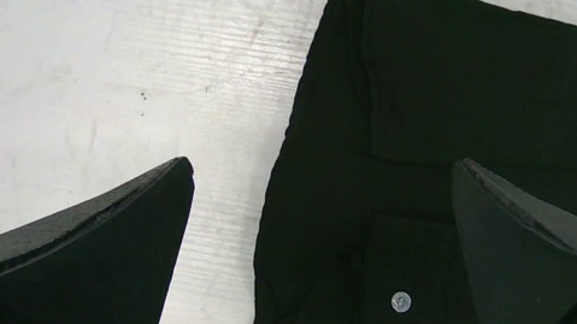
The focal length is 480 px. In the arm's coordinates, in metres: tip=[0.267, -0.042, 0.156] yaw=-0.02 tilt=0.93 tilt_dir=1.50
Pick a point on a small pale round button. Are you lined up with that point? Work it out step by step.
Small pale round button: at (402, 301)
Going straight down, the gripper lands at: (319, 154)
Offset right in the picture: about 0.051 m
Offset up in the picture: about -0.086 m
Picture right, in the arm's axes = (cos(yaw), sin(yaw)) = (cos(-0.02), sin(-0.02)) = (1.000, -0.020)
Picture up, in the arm's axes = (-sin(yaw), cos(yaw)) = (0.020, 1.000)
Move = offset right * picture right + offset up * picture up = 0.051 * (1.000, -0.020) + (-0.086) * (0.020, 1.000) = (0.049, -0.087) m
Target = tip + move = (0.267, -0.042) + (0.049, -0.087) = (0.316, -0.129) m
Distance to move = sqrt(0.049^2 + (-0.087)^2) = 0.100 m
Lined up (within 0.02 m)? 0.100 >= 0.02, so no
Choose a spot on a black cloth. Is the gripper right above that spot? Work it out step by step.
Black cloth: at (423, 78)
Going straight down, the gripper lands at: (319, 154)
Offset right in the picture: about 0.061 m
Offset up in the picture: about 0.045 m
Picture right, in the arm's axes = (cos(yaw), sin(yaw)) = (cos(-0.02), sin(-0.02)) = (1.000, -0.020)
Picture up, in the arm's axes = (-sin(yaw), cos(yaw)) = (0.020, 1.000)
Move = offset right * picture right + offset up * picture up = 0.061 * (1.000, -0.020) + 0.045 * (0.020, 1.000) = (0.062, 0.044) m
Target = tip + move = (0.267, -0.042) + (0.062, 0.044) = (0.329, 0.002) m
Distance to move = sqrt(0.062^2 + 0.044^2) = 0.076 m
Lined up (within 0.02 m)? 0.076 >= 0.02, so no
